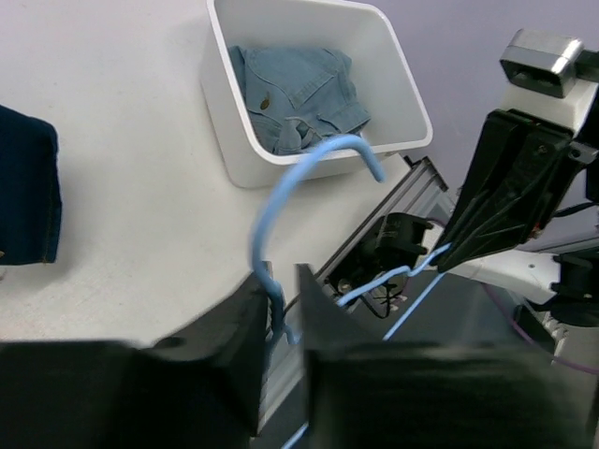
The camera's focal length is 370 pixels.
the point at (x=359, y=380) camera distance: 1.2 in.
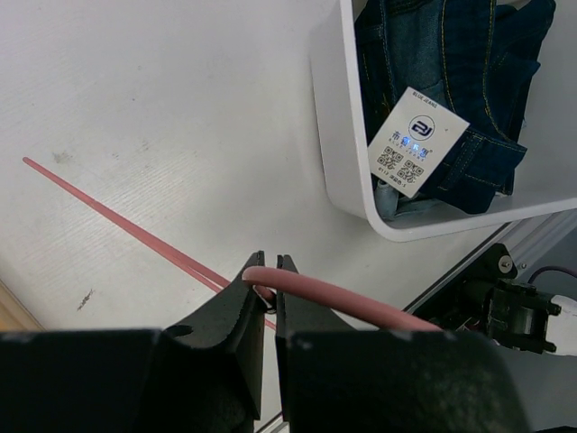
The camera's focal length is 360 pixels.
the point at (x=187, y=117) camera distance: 17.6 in.
